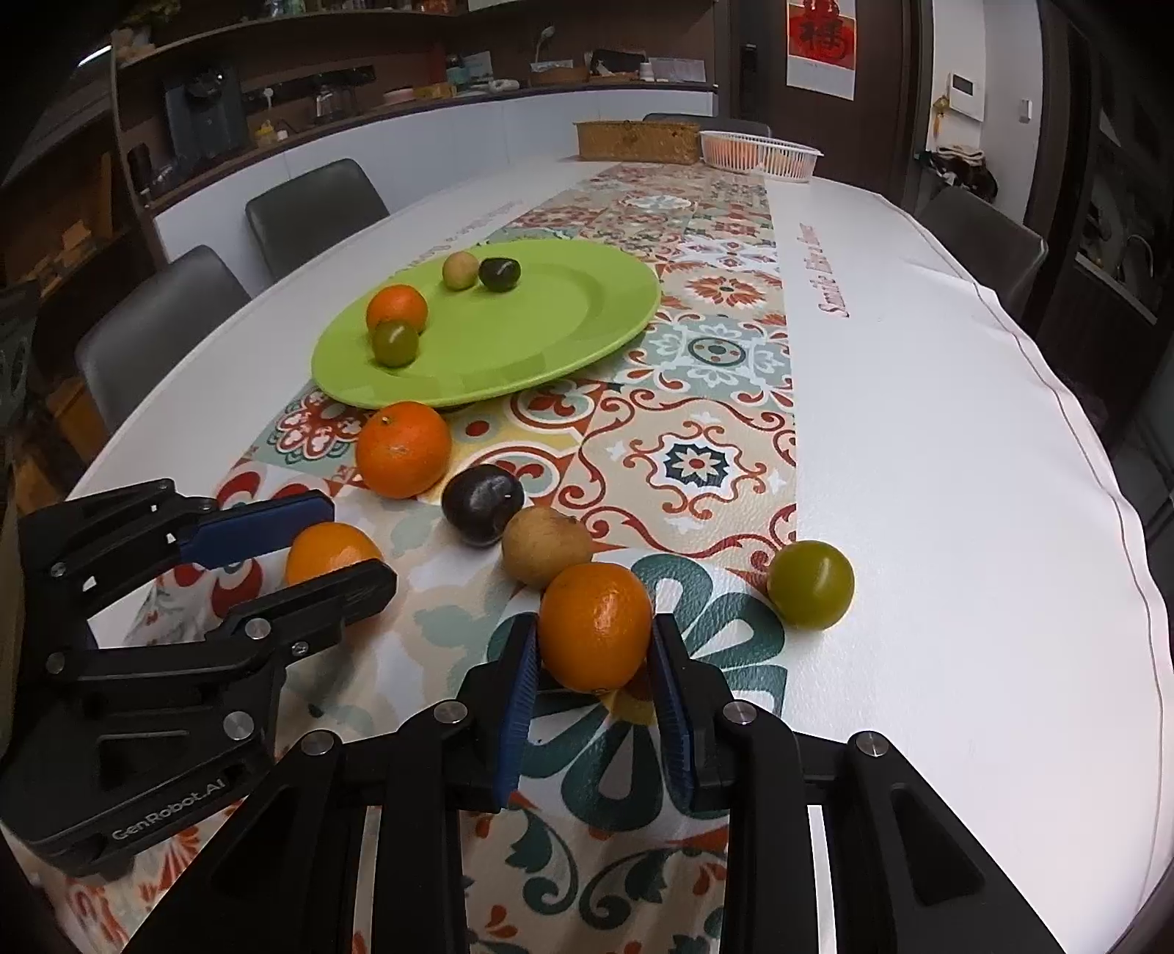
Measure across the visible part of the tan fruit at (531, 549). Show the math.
True span: about 2.8 cm
Endpoints: (503, 566), (579, 521)
Apparent span = sqrt((579 - 503)^2 + (566 - 521)^2) = 88 px
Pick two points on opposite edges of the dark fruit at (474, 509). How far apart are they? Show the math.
True span: about 2.7 cm
Endpoints: (458, 533), (503, 469)
Apparent span = sqrt((503 - 458)^2 + (533 - 469)^2) = 78 px
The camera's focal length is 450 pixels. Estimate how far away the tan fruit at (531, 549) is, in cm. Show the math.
Depth = focal length * true span / apparent span = 450 * 2.8 / 88 = 14.3 cm
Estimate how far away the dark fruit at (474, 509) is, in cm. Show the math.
Depth = focal length * true span / apparent span = 450 * 2.7 / 78 = 15.6 cm
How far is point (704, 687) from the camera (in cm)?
8.5
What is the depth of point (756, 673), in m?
0.125
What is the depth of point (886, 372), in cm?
22.3
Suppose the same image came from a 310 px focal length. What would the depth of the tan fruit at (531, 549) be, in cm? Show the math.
Depth = focal length * true span / apparent span = 310 * 2.8 / 88 = 9.9 cm
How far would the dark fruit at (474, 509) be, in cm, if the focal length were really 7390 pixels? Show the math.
Depth = focal length * true span / apparent span = 7390 * 2.7 / 78 = 255.8 cm
